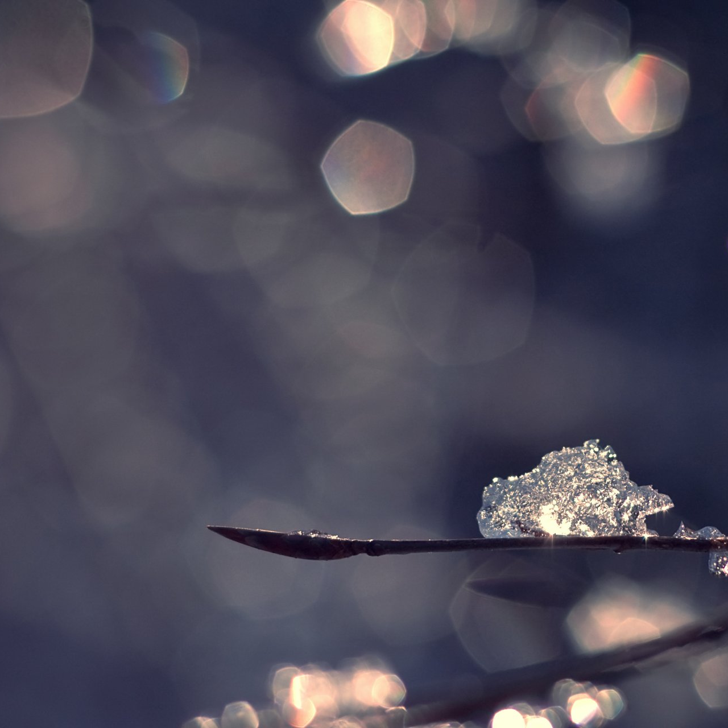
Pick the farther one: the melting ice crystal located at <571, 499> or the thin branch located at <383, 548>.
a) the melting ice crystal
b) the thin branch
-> a)
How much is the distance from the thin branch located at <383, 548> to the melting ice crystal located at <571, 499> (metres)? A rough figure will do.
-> 0.04 meters
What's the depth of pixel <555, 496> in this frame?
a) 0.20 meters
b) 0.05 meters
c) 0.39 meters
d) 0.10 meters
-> d)
